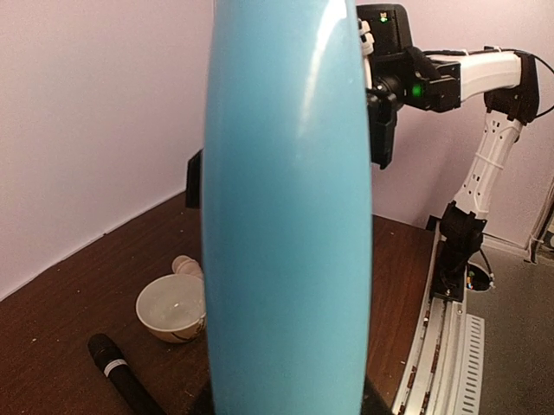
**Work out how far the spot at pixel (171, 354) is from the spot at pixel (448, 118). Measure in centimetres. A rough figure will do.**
Roughly 75 cm.

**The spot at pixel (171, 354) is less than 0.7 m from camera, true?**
Yes.

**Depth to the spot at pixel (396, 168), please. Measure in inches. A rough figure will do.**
Roughly 29 in.

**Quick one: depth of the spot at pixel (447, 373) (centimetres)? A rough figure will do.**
Roughly 34 cm.

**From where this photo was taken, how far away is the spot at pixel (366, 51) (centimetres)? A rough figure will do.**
Roughly 23 cm.

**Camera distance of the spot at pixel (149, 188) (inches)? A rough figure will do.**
Roughly 30 in.

